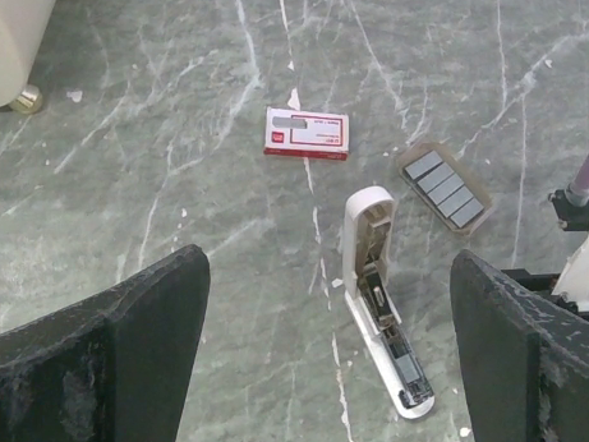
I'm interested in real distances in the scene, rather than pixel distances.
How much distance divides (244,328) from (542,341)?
0.34 meters

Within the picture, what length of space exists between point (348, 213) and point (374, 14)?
0.27m

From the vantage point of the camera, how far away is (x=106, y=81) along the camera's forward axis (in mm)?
469

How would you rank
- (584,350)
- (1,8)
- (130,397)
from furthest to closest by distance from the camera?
(1,8) > (130,397) > (584,350)

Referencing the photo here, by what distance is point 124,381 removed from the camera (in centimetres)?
9.9

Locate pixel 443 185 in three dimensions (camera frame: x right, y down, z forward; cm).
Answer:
(12.7, -3.0, 45.6)

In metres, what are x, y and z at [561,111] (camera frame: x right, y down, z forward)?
(0.258, -0.105, 0.504)

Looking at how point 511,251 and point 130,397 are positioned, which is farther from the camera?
point 511,251

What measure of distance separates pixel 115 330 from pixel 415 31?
494 millimetres

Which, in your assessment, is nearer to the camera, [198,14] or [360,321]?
[360,321]

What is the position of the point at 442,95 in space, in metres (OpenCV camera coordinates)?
(0.138, -0.117, 0.497)

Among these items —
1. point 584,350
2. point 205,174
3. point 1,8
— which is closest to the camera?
point 584,350

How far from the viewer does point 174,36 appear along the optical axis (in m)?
0.49

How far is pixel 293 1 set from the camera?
0.52 metres

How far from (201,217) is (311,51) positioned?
187 millimetres

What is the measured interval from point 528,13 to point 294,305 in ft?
1.29

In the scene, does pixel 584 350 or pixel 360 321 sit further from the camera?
pixel 360 321

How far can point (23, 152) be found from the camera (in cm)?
44.1

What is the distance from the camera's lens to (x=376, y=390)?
0.40 m

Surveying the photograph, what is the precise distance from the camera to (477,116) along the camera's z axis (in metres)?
0.49

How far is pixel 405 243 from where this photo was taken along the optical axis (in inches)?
17.42

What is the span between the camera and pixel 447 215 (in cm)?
44.8

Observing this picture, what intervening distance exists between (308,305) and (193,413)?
0.352 feet
